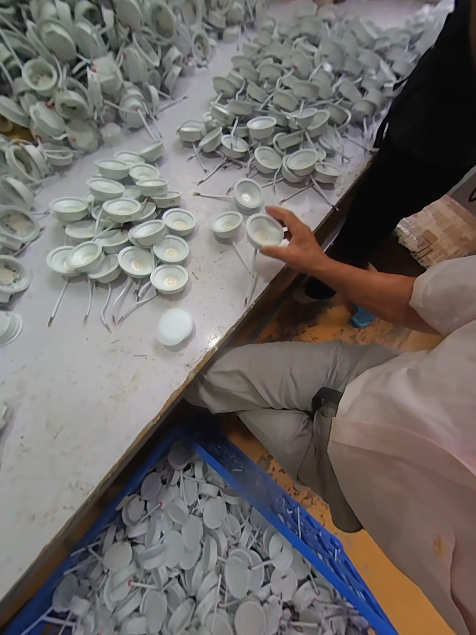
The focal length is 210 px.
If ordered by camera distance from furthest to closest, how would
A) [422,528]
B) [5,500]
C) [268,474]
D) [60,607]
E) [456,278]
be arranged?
1. [268,474]
2. [60,607]
3. [5,500]
4. [456,278]
5. [422,528]

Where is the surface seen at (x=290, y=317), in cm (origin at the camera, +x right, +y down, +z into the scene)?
(29.1, -0.1, 117.7)

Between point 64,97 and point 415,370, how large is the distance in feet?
2.883

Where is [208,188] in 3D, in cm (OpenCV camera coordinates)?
(-7.4, -32.7, 54.2)

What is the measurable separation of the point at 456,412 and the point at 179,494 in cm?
75.8

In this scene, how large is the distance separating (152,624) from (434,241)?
4.620 feet

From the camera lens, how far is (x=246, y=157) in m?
0.581

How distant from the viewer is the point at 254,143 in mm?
553

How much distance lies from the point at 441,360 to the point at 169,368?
0.396 metres

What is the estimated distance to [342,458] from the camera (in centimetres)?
31.1

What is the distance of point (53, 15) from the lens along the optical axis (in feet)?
1.552

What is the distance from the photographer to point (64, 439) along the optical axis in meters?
0.370

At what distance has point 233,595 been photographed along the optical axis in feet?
1.758

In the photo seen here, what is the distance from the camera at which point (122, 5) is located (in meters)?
0.515

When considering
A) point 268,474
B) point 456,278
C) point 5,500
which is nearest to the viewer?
point 456,278

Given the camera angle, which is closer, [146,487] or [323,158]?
[323,158]

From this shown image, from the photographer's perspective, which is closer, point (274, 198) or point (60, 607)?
point (274, 198)

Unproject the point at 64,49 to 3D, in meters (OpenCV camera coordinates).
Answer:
(-0.404, -0.625, 0.497)

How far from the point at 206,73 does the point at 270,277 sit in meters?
0.788

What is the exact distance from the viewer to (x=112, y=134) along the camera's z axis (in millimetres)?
590

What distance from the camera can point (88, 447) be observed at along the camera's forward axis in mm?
367

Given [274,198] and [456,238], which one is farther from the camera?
[456,238]

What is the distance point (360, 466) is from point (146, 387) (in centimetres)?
35.9
